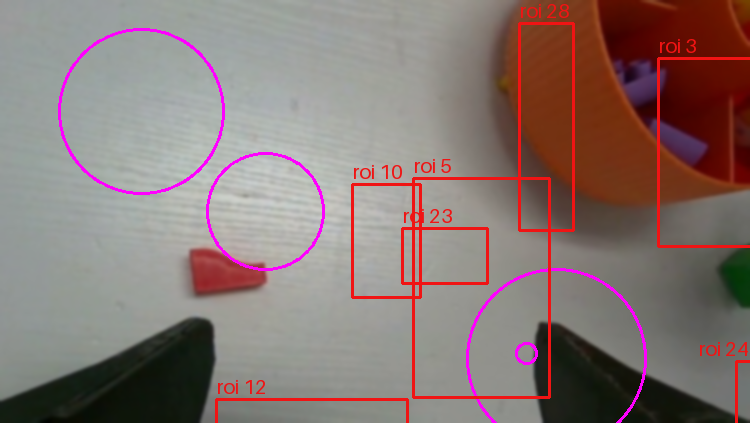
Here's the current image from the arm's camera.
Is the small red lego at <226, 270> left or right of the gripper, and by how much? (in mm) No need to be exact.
70 to the left

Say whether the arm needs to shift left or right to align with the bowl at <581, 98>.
right

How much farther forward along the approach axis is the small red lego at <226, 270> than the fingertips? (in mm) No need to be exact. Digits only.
82

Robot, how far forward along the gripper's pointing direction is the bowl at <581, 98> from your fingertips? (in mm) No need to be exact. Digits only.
133

